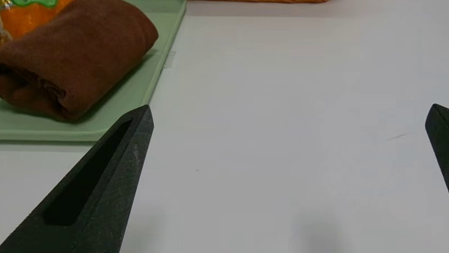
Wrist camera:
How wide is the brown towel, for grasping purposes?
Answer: 6.7 centimeters
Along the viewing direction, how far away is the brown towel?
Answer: 24.2 centimeters
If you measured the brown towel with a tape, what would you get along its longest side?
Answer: 12.3 centimeters
